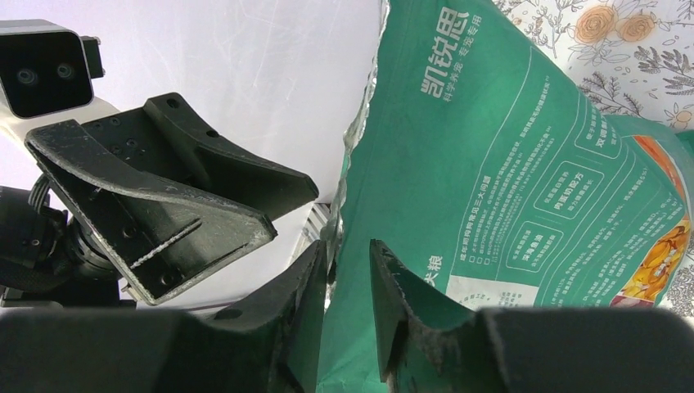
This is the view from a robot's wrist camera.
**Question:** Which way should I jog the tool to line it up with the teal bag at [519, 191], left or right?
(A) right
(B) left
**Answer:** A

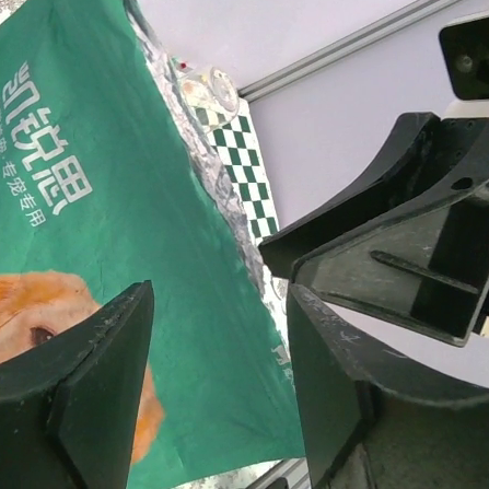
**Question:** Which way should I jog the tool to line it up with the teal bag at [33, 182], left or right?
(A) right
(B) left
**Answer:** B

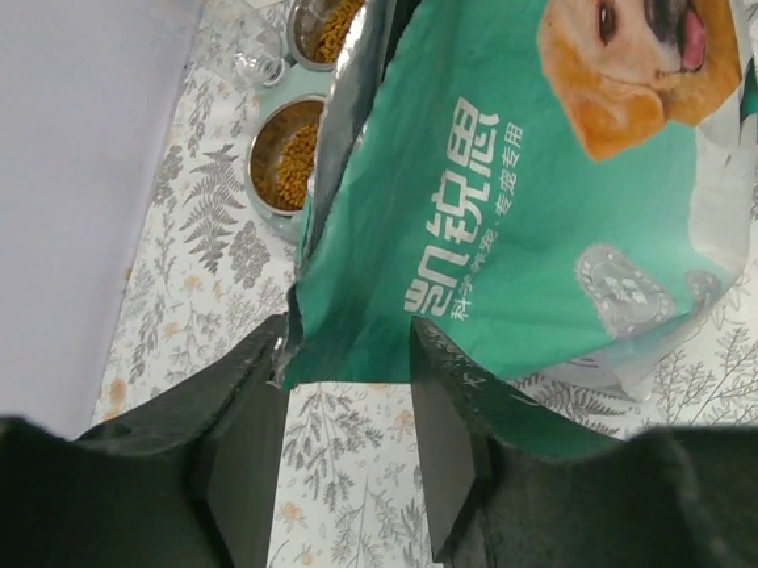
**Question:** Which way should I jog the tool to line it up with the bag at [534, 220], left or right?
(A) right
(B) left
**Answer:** A

